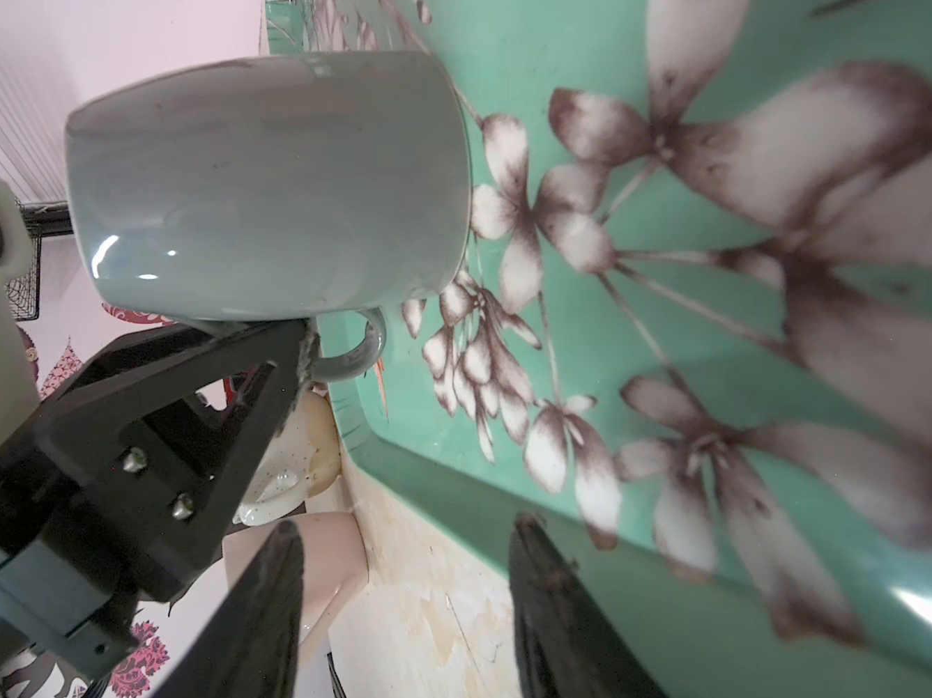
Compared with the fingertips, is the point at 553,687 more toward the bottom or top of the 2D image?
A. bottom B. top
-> A. bottom
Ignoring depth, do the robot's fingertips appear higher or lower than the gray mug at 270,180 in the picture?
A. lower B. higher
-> A. lower
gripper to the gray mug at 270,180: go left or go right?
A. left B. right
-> A. left
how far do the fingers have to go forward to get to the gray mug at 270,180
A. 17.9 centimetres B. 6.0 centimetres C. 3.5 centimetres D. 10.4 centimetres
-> B. 6.0 centimetres
